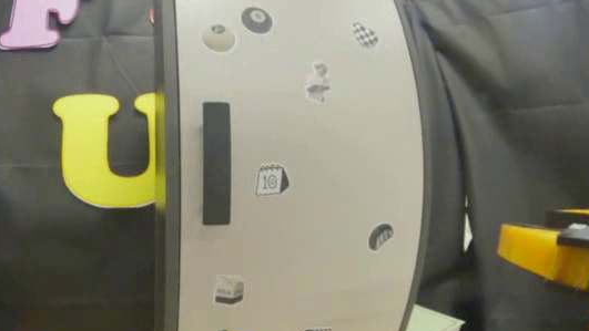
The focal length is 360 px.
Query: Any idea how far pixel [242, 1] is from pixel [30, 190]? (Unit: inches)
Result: 26.6 in
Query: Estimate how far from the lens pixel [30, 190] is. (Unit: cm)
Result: 65.4 cm
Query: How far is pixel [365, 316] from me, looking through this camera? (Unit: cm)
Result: 51.9 cm
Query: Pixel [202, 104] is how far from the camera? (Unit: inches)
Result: 16.5 in
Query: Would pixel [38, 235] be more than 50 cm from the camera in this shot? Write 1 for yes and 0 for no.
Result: 1
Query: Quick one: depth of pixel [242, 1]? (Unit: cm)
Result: 45.0 cm
